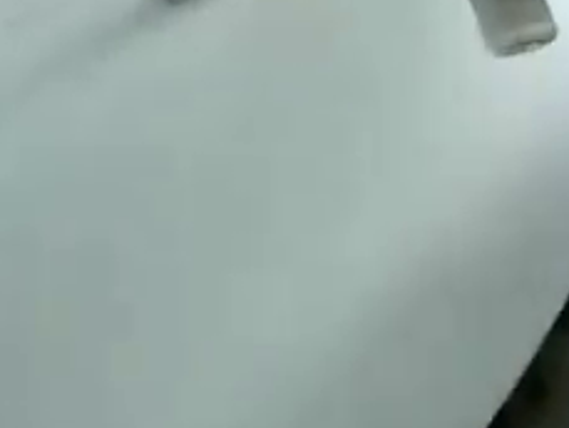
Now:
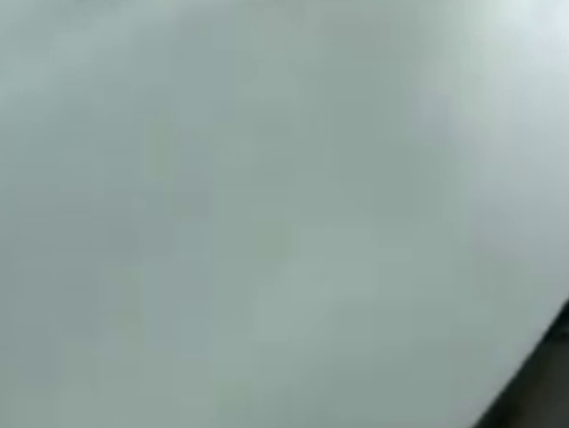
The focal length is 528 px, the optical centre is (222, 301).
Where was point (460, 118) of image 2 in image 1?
[451, 124]
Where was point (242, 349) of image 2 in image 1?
[267, 378]
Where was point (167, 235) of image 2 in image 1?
[189, 279]
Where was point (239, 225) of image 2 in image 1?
[253, 262]
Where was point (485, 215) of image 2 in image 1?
[482, 219]
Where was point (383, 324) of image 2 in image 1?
[393, 338]
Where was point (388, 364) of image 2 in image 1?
[400, 375]
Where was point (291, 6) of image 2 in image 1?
[279, 33]
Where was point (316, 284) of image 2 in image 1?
[328, 309]
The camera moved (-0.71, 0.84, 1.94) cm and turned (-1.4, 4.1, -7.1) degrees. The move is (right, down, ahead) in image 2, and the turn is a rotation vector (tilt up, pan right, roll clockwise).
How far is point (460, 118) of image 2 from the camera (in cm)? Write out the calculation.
In image 1: (451, 124)
Lens distortion: too large to triangulate
Depth by eye ≈ 25.0 cm
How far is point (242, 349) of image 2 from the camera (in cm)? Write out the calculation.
In image 1: (267, 378)
Lens distortion: small
With the camera's turn undone = (267, 378) rotated by (1.4, -4.1, 7.1) degrees = (220, 367)
Disparity in x = 220 - 242 = -22 px
Pixels from centre = 220 - 222 = -2 px
Depth = (focal length × move right - pixels from centre × move ahead) / disparity = (528 × (-0.71) - (-2) × 1.94) / (-22) = (-374.88 - (-3.88)) / (-22) = -371 / (-22) = 16.9 cm
